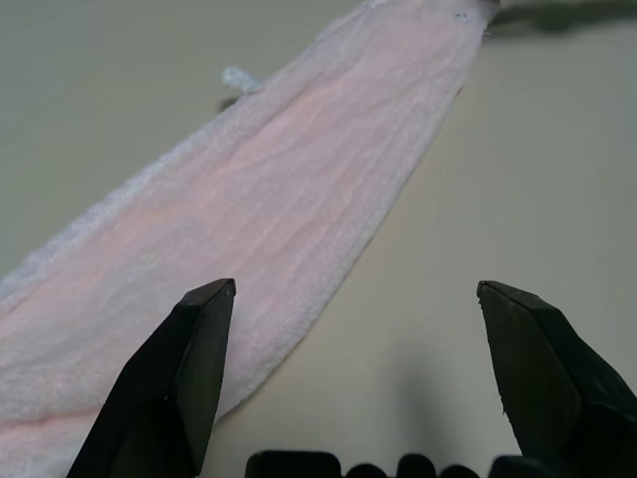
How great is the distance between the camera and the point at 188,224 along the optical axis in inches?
8.61

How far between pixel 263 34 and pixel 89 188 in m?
0.209

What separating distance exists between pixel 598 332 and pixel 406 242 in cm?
8.8

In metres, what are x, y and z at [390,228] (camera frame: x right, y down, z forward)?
(0.036, -0.005, 0.215)

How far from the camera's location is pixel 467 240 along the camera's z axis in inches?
8.29

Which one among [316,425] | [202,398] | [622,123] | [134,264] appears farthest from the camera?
[622,123]

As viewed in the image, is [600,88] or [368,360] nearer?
[368,360]

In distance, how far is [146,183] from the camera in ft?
0.791

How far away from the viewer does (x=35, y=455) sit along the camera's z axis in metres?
0.141

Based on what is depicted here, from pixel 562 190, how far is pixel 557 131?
5.7 centimetres

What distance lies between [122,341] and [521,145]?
0.241 m

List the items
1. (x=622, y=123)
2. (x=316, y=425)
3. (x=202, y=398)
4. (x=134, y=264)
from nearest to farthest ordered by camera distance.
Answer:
(x=202, y=398) → (x=316, y=425) → (x=134, y=264) → (x=622, y=123)

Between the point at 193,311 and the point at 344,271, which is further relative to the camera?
the point at 344,271

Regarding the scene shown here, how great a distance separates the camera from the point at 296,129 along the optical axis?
0.271m

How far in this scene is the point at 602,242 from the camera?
20.9cm

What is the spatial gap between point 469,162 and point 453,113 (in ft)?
0.165

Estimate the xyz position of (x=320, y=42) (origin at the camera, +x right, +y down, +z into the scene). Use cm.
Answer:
(0.2, -16.1, 35.4)

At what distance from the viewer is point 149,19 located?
0.392 meters

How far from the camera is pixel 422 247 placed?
8.19 inches

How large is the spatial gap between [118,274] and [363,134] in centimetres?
15.8

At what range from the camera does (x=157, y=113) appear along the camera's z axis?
0.947 feet

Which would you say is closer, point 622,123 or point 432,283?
point 432,283

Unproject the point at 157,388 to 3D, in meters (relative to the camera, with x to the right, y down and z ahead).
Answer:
(-0.028, 0.026, 0.073)
